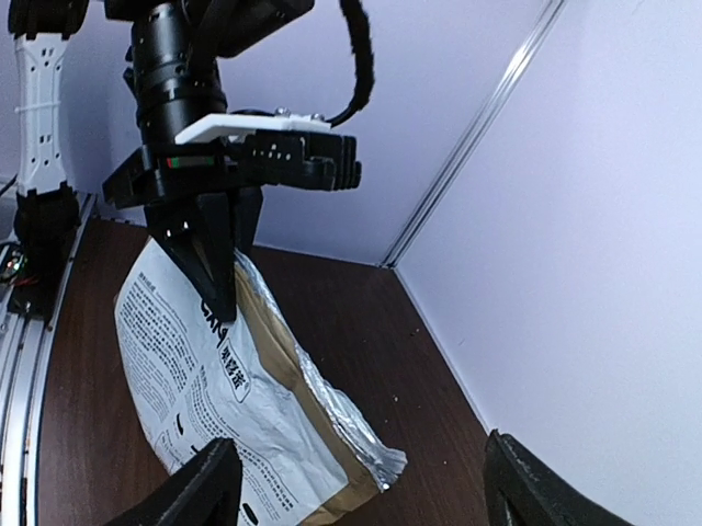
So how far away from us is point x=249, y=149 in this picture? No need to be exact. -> 16 centimetres
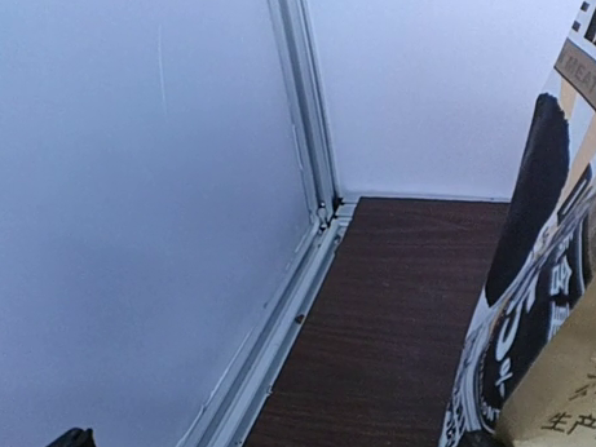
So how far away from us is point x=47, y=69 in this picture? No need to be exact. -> 18 centimetres
